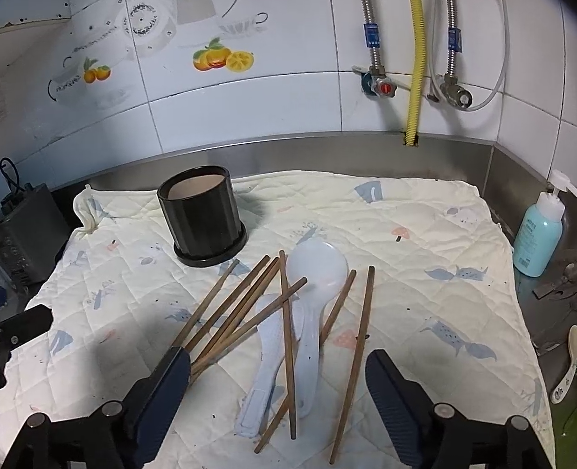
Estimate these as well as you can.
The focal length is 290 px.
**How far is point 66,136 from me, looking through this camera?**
0.451 m

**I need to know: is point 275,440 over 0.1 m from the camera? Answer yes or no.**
Yes

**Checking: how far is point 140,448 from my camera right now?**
0.054 m

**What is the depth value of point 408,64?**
0.386 m

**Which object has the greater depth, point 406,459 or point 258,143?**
Point 258,143

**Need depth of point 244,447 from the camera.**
0.190 m

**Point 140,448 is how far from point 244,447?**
0.183 m

